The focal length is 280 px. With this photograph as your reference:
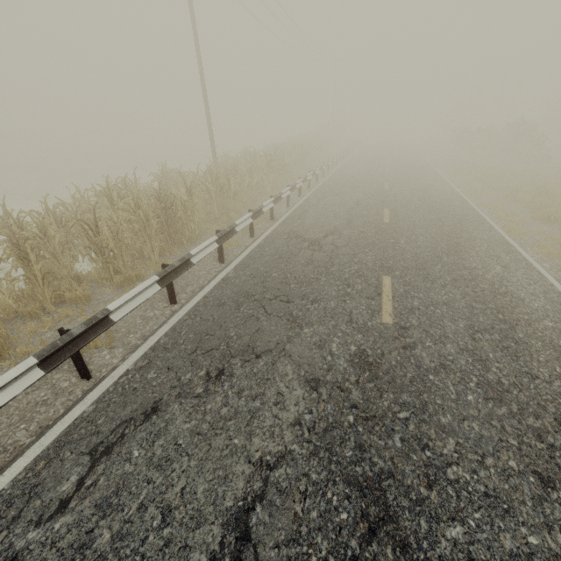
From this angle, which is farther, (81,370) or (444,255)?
(444,255)

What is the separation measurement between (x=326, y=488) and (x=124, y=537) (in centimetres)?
177

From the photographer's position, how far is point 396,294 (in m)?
5.58

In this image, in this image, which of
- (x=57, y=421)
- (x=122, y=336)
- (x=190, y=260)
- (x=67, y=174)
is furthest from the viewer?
(x=67, y=174)

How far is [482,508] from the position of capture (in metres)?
2.50

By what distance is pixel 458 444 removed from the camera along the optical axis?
9.83 ft

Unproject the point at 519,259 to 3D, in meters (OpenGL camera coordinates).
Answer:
(6.22, 0.54, -7.30)

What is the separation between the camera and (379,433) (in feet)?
10.2

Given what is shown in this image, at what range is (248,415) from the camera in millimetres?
3297

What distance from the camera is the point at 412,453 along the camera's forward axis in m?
2.91

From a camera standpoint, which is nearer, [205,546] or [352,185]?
[205,546]

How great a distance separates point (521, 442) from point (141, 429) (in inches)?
165

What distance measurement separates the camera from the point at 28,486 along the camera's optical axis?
273 cm

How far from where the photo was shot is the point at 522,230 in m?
9.50

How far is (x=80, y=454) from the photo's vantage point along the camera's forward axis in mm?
2979

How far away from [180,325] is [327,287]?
2968mm

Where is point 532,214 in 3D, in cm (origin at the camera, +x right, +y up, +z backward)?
(1042, 274, -1160)

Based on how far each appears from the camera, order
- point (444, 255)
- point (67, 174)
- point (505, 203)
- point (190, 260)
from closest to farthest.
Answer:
point (190, 260) → point (444, 255) → point (505, 203) → point (67, 174)

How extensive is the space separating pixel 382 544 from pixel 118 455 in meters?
2.64

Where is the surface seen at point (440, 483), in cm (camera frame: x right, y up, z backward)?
(152, -193, -267)

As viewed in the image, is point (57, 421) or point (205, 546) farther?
point (57, 421)
